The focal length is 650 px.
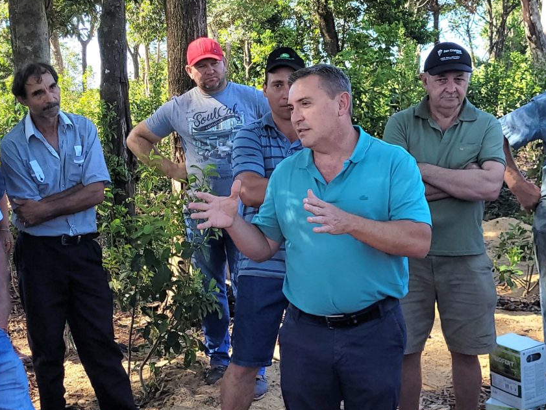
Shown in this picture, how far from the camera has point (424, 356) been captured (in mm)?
5283

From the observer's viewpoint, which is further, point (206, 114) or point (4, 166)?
point (206, 114)

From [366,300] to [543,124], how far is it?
2146 mm

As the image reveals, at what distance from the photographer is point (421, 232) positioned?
247cm

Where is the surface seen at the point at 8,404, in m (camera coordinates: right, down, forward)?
(-1.03, 0.78, 2.50)

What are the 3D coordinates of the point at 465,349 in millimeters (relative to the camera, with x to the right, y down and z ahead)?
(1045, 785, 3498)

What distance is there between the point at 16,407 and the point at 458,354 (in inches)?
90.4

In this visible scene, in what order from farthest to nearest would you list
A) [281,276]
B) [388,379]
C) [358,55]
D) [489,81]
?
[489,81] → [358,55] → [281,276] → [388,379]

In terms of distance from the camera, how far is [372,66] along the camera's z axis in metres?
8.01

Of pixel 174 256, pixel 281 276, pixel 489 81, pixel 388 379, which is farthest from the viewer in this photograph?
pixel 489 81

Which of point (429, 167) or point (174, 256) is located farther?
point (174, 256)

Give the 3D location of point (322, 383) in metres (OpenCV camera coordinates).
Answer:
(0.20, 0.72, 2.58)

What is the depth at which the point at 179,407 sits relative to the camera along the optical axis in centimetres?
424

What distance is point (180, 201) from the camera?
4143mm

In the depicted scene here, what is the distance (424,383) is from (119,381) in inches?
91.0

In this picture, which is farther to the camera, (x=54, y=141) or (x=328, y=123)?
(x=54, y=141)

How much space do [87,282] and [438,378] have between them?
2755 mm

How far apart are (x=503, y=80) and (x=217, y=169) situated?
7952 millimetres

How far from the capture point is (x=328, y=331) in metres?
2.56

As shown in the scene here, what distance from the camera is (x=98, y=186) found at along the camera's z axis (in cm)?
370

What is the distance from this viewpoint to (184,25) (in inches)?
251

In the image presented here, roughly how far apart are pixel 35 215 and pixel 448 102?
2.29m

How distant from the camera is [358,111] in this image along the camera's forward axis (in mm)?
6284
